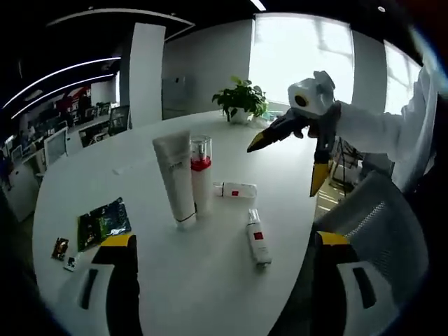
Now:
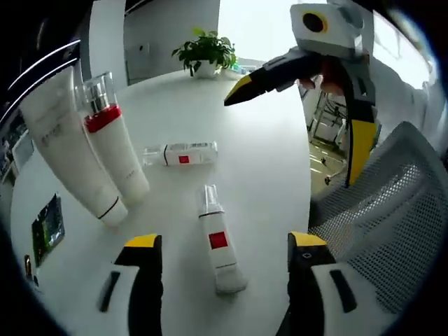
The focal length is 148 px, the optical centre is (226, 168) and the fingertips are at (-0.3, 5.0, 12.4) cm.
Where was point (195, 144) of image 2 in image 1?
[244, 184]
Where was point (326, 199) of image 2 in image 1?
[323, 224]
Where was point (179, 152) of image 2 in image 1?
[233, 188]
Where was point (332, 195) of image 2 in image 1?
[327, 220]
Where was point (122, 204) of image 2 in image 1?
[194, 215]
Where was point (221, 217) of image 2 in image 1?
[259, 225]
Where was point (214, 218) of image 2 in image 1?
[255, 226]
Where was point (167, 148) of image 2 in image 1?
[224, 185]
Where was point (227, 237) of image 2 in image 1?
[263, 235]
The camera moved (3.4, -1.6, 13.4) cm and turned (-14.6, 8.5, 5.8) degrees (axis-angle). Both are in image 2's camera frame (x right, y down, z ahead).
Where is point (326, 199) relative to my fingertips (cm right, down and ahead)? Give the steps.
Same point in image 1: (323, 224)
Lens distortion: too large to triangulate
Depth by eye ≈ 17.2 cm
Right of the camera ≈ 14.3 cm
Down from the camera ≈ 4.4 cm
From the fingertips = (right, down, depth) - fingertips = (14.3, 4.4, 17.2) - (-0.3, 5.0, 12.4) = (14.6, -0.6, 4.8) cm
Between the fingers? no
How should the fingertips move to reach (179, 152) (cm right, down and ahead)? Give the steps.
Same point in image 1: (233, 188)
Lens distortion: small
Without the rotation = (233, 188) rotated by (14.6, -8.5, -5.8) degrees = (211, 150)
Parallax in x = 211 - 179 = 32 px
Pixels from centre = 211 - 226 = -15 px
Depth = (focal length * move right - pixels from centre * move ahead) / parallax = (148 * 3.4 - (-15) * 13.4) / 32 = (503.2 - (-201)) / 32 = 704.2 / 32 = 22.0 cm
Right of the camera ≈ -7.3 cm
Down from the camera ≈ -2.4 cm
From the fingertips = (right, down, depth) - fingertips = (-7.3, -2.4, 22.0) - (-0.3, 5.0, 12.4) = (-7.0, -7.4, 9.6) cm
Between the fingers? no
